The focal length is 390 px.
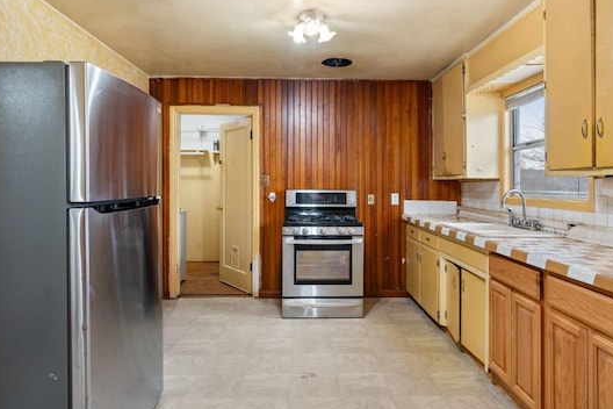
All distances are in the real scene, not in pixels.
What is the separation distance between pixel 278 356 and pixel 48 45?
8.64 feet

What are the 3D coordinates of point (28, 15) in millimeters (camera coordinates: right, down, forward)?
(-1688, -1148, 2446)

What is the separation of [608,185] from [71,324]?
266 cm

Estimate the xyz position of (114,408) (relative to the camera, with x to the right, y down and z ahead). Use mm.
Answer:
(-811, 863, 1688)

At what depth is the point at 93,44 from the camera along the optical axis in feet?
10.5

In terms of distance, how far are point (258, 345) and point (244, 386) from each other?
2.07 ft

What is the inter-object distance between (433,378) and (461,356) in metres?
0.44

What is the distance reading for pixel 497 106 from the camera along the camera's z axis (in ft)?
11.3

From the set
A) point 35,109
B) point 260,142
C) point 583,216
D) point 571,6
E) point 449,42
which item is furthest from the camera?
point 260,142

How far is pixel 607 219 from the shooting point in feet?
7.03

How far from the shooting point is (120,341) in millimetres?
1736

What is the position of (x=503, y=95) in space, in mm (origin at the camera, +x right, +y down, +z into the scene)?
(1740, -959, 3383)

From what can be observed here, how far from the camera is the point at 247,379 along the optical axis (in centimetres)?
254

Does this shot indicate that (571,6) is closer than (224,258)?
Yes

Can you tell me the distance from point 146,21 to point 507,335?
10.4ft

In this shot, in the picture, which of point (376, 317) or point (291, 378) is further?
point (376, 317)

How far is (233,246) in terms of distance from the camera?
4722 millimetres

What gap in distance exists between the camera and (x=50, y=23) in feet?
8.72

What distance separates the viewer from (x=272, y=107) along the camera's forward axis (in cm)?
430

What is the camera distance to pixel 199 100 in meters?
4.32

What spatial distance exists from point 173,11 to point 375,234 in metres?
2.87

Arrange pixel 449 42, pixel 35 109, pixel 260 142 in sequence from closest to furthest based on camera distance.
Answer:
pixel 35 109
pixel 449 42
pixel 260 142

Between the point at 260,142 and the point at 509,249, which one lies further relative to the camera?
the point at 260,142
